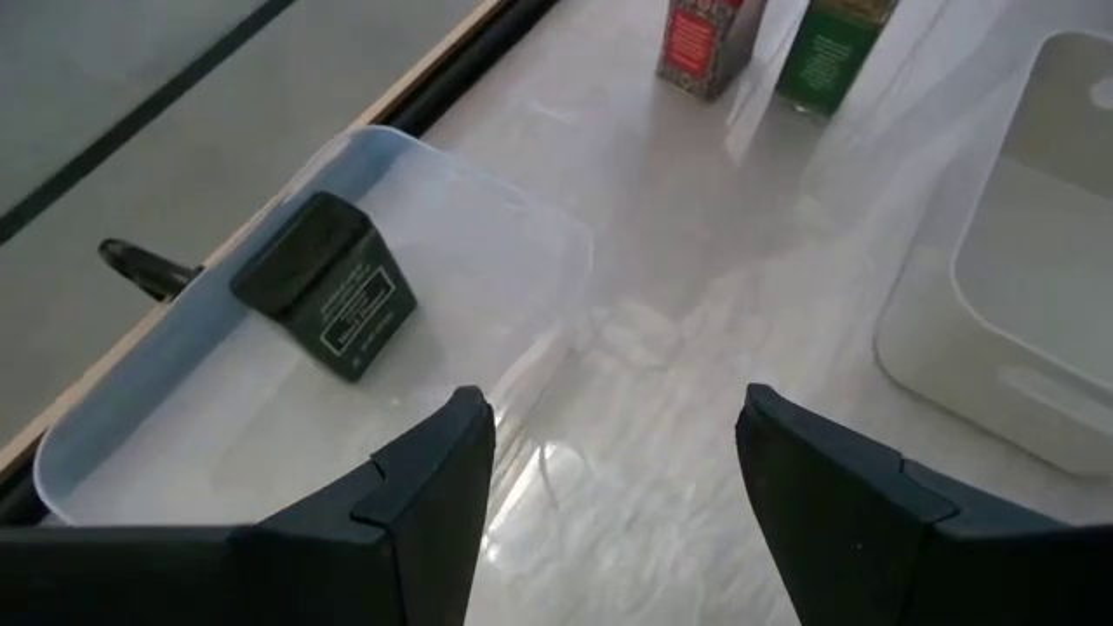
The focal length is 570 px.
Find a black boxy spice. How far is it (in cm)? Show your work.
Pixel: (327, 282)
Edge pixels: (292, 334), (374, 229)
Size in the image = sqrt((374 - 292)**2 + (334 - 229)**2) = 133 px
Physical size ~ 5.6 cm
Distance from the camera = focal length * physical size / size in the image = 570 * 5.6 / 133 = 24.0 cm
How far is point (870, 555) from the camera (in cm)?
6.6
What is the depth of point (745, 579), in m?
0.26
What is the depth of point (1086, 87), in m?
0.30
